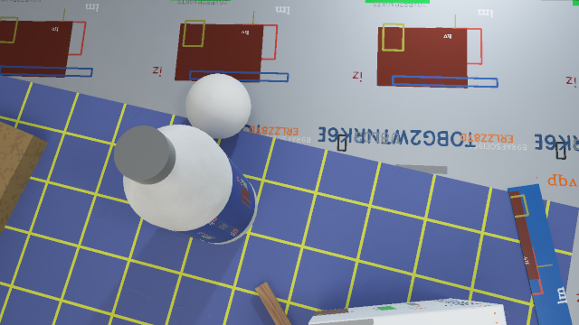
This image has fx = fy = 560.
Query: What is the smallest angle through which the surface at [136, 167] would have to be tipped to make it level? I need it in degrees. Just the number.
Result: 0
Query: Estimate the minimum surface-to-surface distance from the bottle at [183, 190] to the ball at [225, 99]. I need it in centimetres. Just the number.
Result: 2.2
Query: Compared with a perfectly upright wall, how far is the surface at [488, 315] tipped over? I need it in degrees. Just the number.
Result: 90
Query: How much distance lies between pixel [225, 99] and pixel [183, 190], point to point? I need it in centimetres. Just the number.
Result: 15.2
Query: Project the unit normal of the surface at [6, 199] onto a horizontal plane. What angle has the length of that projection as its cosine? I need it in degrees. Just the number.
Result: 0
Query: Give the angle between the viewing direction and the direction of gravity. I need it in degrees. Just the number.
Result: 13
